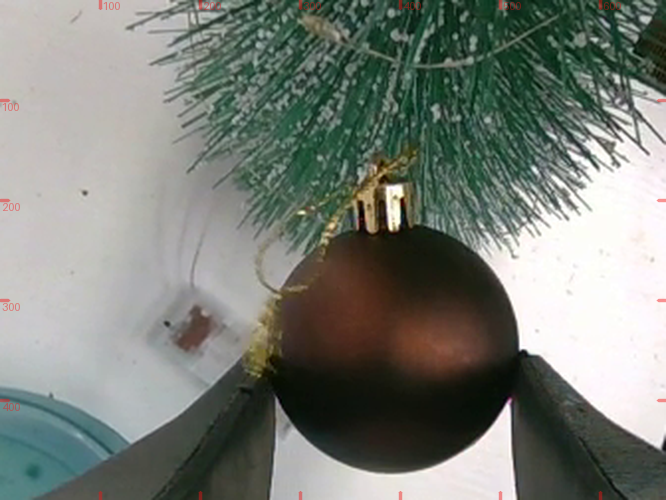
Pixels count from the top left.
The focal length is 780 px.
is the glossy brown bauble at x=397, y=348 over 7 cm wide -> No.
